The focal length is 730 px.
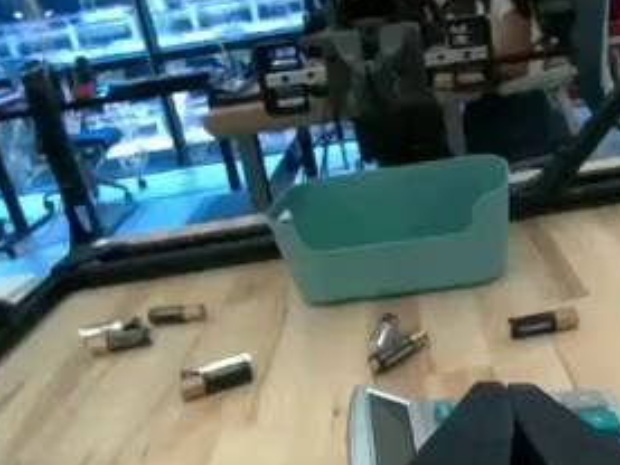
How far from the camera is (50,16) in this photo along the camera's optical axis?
12.094 ft

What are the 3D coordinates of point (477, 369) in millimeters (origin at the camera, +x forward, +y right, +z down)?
(391, 93, 77)

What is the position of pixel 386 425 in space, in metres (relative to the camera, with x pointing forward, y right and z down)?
(0.302, 0.032, 0.082)

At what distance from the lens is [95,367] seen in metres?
0.500

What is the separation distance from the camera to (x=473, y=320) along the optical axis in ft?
1.460

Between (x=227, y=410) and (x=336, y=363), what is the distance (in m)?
0.069

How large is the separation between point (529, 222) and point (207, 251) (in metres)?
0.279

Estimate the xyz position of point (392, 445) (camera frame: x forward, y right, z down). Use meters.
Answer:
(0.290, 0.034, 0.088)

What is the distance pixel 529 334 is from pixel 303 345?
143mm

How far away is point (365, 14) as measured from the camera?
1.887 ft

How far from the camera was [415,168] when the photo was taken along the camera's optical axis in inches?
21.85

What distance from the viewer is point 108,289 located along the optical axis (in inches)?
24.84

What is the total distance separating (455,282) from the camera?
0.498 metres

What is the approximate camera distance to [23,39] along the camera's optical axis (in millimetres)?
3728

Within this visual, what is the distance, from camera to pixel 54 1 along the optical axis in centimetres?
366.7
